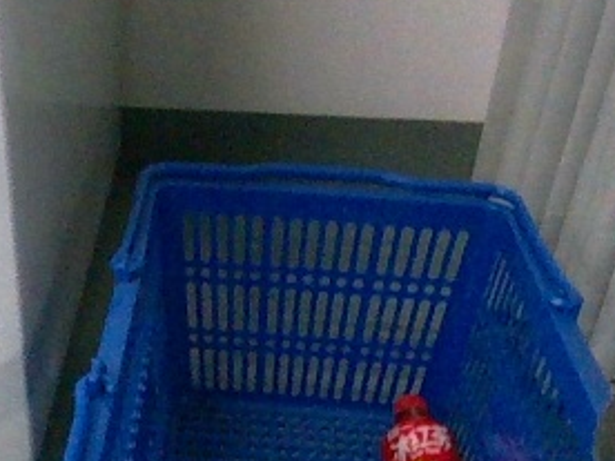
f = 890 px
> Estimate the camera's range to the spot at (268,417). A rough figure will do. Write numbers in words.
eighty-four centimetres
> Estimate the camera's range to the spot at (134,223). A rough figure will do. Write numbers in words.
sixty-nine centimetres
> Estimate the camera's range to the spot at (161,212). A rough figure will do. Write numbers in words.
seventy-five centimetres
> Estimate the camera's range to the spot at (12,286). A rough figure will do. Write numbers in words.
sixty-one centimetres
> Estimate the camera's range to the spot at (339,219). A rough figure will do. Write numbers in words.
seventy-seven centimetres
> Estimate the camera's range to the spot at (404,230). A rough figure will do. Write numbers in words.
seventy-nine centimetres
